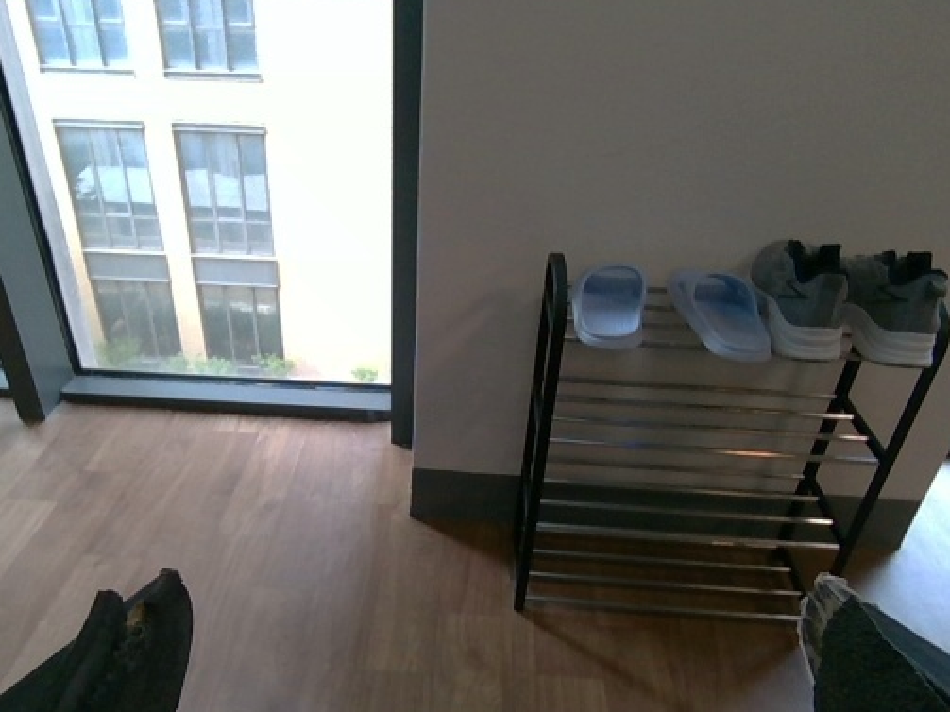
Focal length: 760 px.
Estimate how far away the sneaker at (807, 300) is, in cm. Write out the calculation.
Actual size ≈ 9.0 cm
Edges: (762, 300), (843, 300)
Size in the image = 843 - 762 = 81 px
Distance from the camera = focal length * actual size / size in the image = 760 * 9.0 / 81 = 84.4 cm
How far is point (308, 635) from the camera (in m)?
1.074
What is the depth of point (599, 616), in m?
1.099
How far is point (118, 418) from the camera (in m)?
1.608
